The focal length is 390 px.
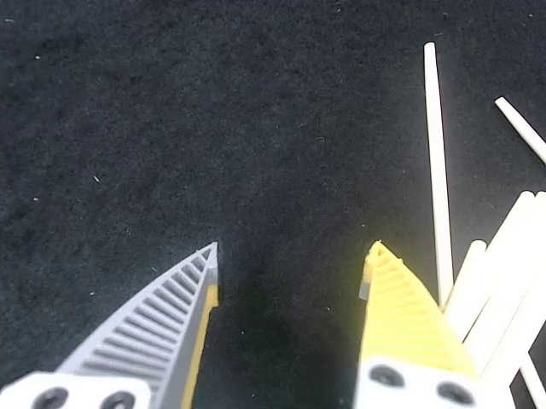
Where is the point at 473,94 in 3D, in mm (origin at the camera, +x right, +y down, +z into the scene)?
(101, -50, 186)

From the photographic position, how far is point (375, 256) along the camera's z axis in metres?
0.126

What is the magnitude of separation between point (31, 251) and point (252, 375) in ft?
0.303

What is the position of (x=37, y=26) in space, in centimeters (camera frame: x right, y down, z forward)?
(-9.3, -7.1, 16.0)

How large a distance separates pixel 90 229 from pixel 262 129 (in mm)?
79

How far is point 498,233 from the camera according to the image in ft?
0.565

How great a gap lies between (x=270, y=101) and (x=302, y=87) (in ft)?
0.054

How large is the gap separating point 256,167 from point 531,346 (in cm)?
13.9

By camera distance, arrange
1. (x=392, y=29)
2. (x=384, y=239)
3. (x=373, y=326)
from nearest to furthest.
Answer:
(x=373, y=326) < (x=384, y=239) < (x=392, y=29)

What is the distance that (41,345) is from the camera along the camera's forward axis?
5.30 inches

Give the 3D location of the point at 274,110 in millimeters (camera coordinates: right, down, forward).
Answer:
(5, -38, 168)

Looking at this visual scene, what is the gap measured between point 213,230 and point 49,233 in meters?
0.060

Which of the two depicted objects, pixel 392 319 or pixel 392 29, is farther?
pixel 392 29

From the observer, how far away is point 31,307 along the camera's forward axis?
5.39 inches

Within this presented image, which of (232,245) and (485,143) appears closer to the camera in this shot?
(232,245)

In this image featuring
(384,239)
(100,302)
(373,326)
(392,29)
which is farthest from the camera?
(392,29)

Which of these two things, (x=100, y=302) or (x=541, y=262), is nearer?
(x=100, y=302)

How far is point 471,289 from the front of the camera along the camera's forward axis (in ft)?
0.536

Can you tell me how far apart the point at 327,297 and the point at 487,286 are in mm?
70

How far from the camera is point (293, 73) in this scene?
17.3cm

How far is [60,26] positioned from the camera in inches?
6.34

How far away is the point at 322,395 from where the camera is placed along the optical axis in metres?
0.146

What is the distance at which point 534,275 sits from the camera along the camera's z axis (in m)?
0.168
